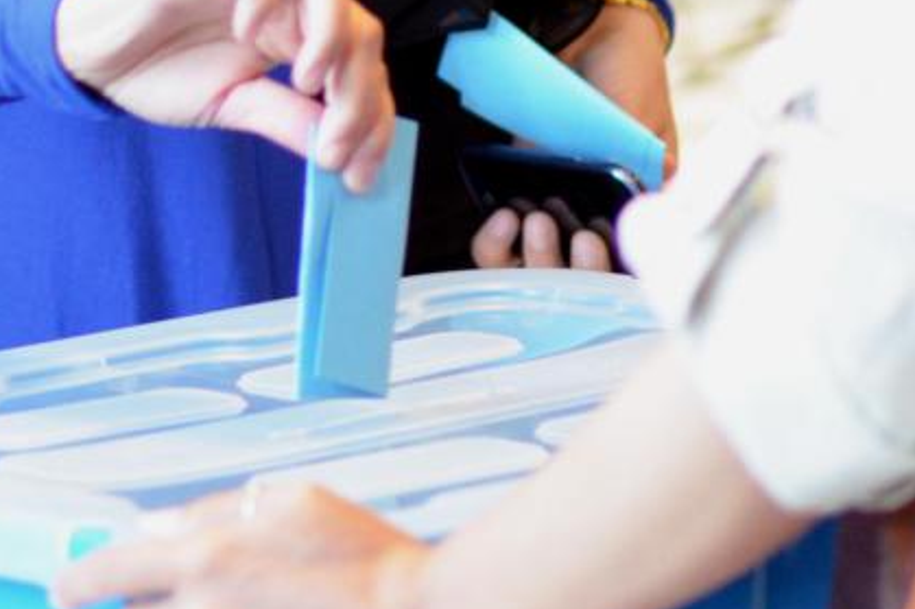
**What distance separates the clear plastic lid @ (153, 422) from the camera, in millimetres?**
Approx. 2112 millimetres

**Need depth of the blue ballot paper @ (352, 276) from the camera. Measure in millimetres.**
Approx. 2119 millimetres

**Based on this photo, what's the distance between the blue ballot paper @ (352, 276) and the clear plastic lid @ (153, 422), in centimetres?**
Approx. 9.1 centimetres

